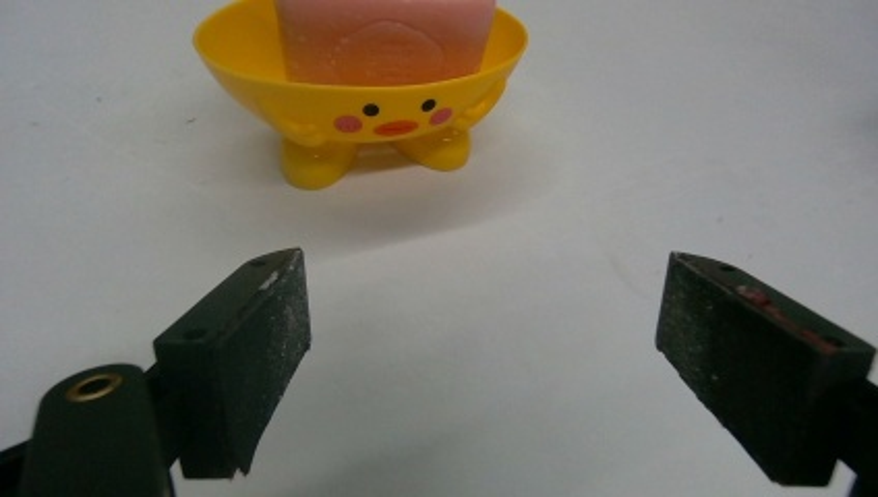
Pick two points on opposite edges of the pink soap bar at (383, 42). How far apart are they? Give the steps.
Real span ≈ 7.4 cm
Opposite edges: (282, 42), (485, 42)
Span in pixels = 485 - 282 = 203 px
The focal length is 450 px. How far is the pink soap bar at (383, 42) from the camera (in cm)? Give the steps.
Distance = focal length * real span / span in pixels = 450 * 7.4 / 203 = 16.4 cm
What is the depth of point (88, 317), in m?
0.15
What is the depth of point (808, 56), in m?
0.33
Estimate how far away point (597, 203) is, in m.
0.21
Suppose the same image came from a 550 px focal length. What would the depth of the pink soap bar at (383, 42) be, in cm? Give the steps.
Distance = focal length * real span / span in pixels = 550 * 7.4 / 203 = 20.0 cm
